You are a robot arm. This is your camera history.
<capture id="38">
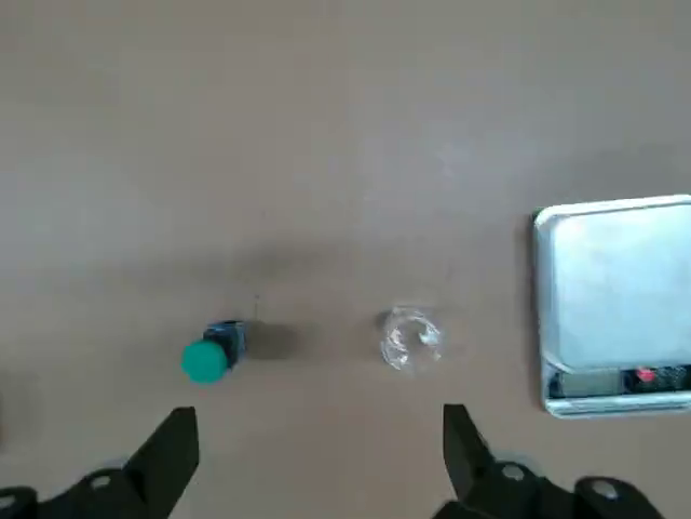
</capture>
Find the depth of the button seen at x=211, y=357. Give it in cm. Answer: 34.4 cm
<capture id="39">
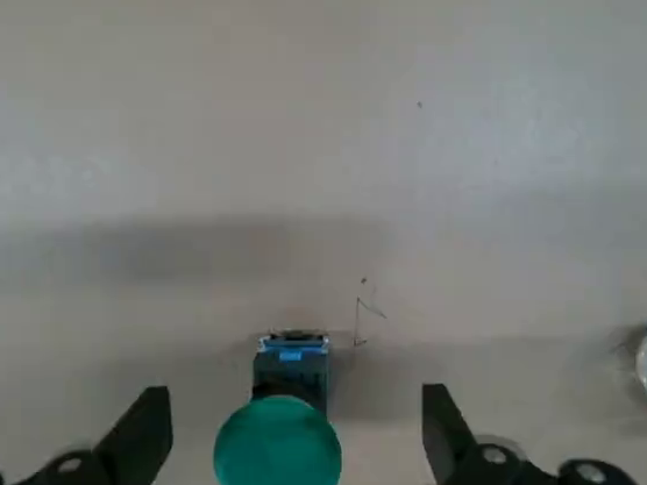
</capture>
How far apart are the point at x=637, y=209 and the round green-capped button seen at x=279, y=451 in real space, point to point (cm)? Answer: 18.2 cm
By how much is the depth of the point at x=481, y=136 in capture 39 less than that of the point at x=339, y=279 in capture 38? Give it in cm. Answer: 21.5 cm
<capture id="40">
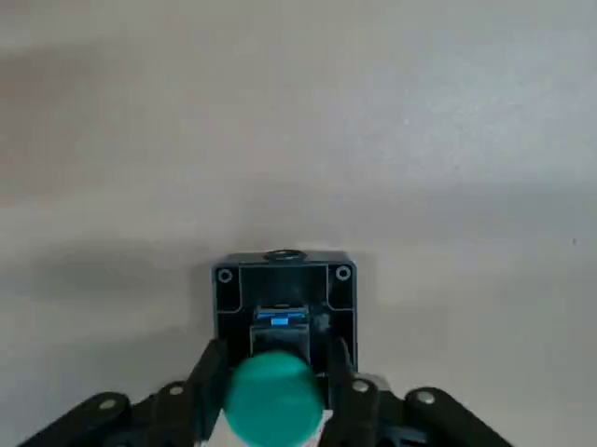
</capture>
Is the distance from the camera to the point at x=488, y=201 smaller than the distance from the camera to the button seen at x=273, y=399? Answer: Nope
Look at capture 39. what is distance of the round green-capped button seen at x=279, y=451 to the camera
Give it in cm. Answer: 12.7 cm
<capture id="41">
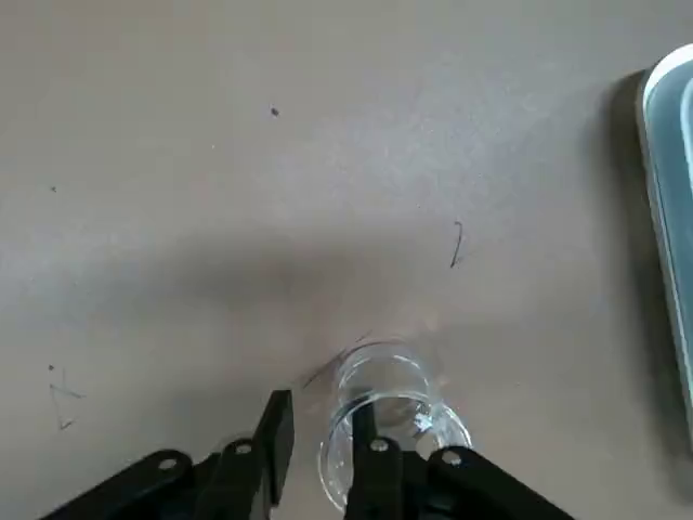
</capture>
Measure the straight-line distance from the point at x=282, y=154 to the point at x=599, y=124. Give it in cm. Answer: 13.6 cm
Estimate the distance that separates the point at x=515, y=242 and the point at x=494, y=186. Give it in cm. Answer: 2.6 cm
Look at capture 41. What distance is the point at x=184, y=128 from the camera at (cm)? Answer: 17.9 cm
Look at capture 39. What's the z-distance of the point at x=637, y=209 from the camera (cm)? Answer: 19.8 cm
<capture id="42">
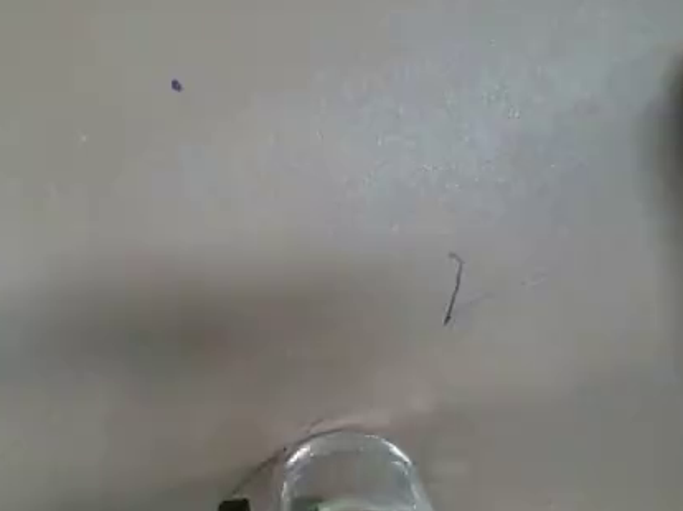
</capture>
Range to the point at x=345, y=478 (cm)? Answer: 18.6 cm
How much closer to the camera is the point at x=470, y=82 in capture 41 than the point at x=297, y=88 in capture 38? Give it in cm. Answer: 21.4 cm
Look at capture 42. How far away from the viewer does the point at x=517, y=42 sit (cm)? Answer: 18.4 cm
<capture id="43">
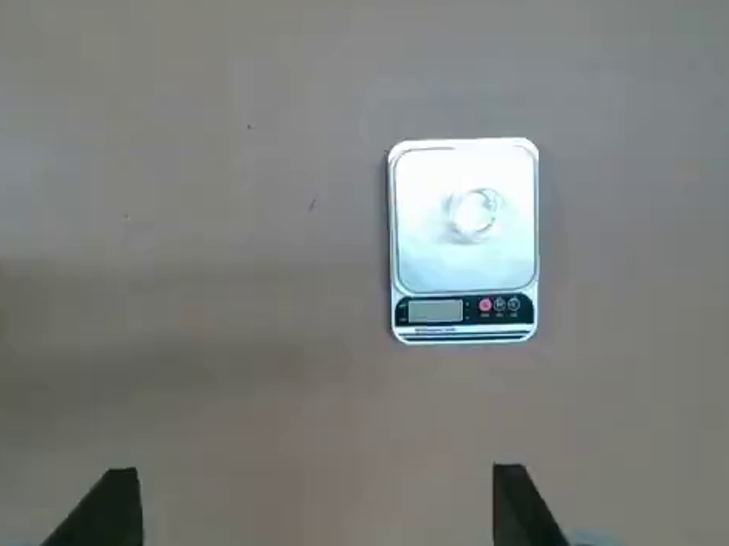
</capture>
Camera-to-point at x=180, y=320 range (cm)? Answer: 62.3 cm
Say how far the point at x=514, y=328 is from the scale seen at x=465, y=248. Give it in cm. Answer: 10.0 cm
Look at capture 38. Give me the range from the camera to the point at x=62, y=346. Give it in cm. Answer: 43.0 cm
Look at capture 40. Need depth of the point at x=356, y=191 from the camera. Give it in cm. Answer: 20.3 cm
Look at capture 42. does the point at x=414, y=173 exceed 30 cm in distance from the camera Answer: Nope
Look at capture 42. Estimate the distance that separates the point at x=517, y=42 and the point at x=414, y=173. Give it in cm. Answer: 4.6 cm
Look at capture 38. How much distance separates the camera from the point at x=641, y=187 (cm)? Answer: 38.6 cm
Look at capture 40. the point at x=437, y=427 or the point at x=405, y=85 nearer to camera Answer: The point at x=437, y=427
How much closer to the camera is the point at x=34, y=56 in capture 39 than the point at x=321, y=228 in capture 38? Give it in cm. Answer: 20.9 cm
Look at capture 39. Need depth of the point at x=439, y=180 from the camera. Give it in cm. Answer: 19.8 cm
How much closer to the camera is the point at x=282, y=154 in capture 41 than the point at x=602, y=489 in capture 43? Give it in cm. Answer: 47.1 cm
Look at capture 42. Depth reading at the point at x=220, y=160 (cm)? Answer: 18.2 cm
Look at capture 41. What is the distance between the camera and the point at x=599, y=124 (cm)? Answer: 17.8 cm
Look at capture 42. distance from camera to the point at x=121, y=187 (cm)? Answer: 18.1 cm
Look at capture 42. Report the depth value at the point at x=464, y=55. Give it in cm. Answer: 18.4 cm
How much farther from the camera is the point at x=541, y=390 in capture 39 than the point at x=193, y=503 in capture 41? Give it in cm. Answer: 11.8 cm
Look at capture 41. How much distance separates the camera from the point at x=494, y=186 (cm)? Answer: 18.1 cm
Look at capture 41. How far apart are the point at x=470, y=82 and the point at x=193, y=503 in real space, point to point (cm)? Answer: 17.6 cm
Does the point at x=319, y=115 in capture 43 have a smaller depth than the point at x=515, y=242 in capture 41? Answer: Nope
